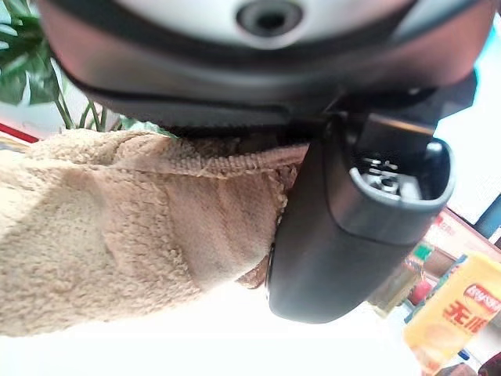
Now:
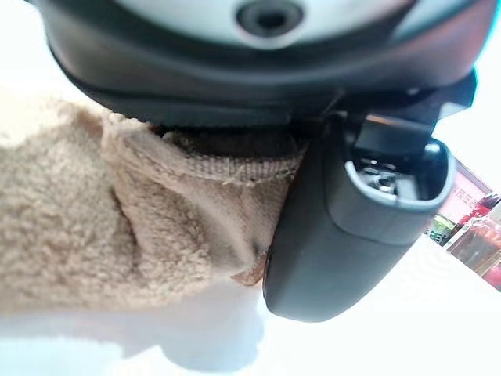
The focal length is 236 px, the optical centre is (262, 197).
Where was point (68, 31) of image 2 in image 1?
on the gripper
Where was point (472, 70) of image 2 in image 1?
on the gripper
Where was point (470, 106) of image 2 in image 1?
on the gripper
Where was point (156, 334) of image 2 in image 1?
out of view
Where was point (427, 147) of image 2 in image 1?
on the gripper
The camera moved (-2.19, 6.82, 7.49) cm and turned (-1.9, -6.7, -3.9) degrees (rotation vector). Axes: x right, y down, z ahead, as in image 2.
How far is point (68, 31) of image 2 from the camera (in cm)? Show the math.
In image 1: it moves with the camera, so can't triangulate
Estimated depth: about 4.2 cm
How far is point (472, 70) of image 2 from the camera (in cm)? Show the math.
In image 1: it moves with the camera, so can't triangulate
Estimated depth: about 5.3 cm
